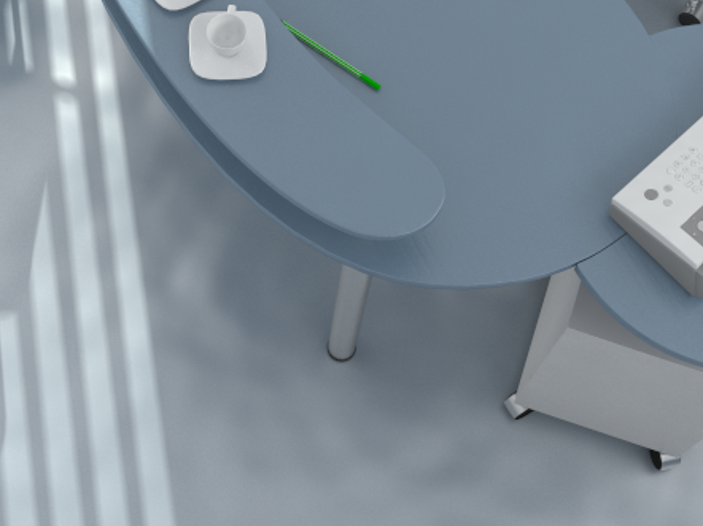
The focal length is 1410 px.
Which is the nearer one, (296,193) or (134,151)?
(296,193)

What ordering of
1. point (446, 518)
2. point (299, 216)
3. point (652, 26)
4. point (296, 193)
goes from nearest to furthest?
point (296, 193), point (299, 216), point (446, 518), point (652, 26)

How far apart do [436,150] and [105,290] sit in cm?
98

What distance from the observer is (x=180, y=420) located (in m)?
2.91

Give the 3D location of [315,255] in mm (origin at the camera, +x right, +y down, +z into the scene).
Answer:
(-77, -18, 3044)

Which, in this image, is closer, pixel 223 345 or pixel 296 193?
pixel 296 193

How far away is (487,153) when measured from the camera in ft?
7.60

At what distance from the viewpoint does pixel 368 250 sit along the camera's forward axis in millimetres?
2246

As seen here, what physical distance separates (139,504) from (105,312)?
413 millimetres

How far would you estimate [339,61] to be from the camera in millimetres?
2343

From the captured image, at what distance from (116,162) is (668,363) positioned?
1322mm

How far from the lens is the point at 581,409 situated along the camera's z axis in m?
2.78

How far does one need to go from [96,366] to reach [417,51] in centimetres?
103

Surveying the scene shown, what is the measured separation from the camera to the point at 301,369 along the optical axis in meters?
2.96

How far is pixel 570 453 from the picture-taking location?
2.93m

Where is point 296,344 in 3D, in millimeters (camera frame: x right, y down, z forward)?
(-115, 170, 2975)

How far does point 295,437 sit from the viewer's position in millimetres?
2910

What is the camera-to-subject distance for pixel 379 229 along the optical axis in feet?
6.91

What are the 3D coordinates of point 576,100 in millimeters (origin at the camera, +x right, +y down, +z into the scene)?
(378, -273, 2358)

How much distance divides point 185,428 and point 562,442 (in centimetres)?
78

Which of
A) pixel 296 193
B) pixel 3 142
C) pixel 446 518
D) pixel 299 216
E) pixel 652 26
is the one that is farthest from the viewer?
pixel 652 26

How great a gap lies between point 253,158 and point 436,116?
361 mm
